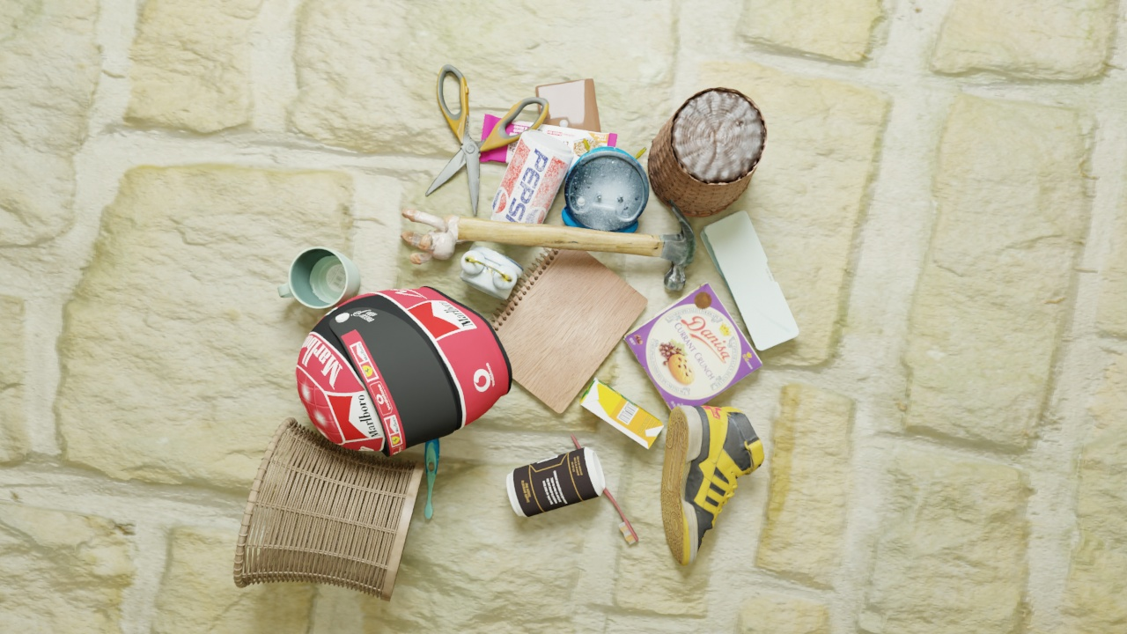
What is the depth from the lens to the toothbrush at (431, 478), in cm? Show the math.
Edges: (432, 439), (431, 518)
Physical size parallel to the image plane ≈ 11.6 cm
Apparent size = sqrt((432 - 431)^2 + (518 - 439)^2) = 79 px
Focal length ≈ 810 px
Distance from the camera = focal length * physical size / apparent size = 810 * 11.6 / 79 = 118.9 cm
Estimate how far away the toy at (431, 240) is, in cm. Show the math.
Edges: (400, 236), (459, 236)
Physical size parallel to the image plane ≈ 8.3 cm
Apparent size = 459 - 400 = 59 px
Distance from the camera = focal length * physical size / apparent size = 810 * 8.3 / 59 = 113.9 cm
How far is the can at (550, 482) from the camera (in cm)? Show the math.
Edges: (508, 496), (602, 468)
Physical size parallel to the image plane ≈ 14.0 cm
Apparent size = sqrt((602 - 508)^2 + (496 - 468)^2) = 98 px
Distance from the camera = focal length * physical size / apparent size = 810 * 14.0 / 98 = 115.7 cm
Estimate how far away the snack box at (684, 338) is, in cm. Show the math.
Edges: (650, 379), (735, 322)
Physical size parallel to the image plane ≈ 14.8 cm
Apparent size = sqrt((735 - 650)^2 + (379 - 322)^2) = 102 px
Distance from the camera = focal length * physical size / apparent size = 810 * 14.8 / 102 = 117.5 cm
